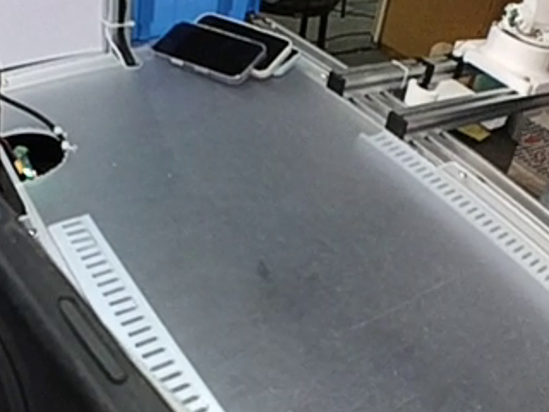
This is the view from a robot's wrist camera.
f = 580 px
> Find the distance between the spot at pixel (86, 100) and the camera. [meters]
0.647 meters
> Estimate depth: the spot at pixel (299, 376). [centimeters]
38.8 centimeters
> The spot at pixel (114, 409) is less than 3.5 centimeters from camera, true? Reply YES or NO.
NO
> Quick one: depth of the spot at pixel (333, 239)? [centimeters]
51.1 centimeters
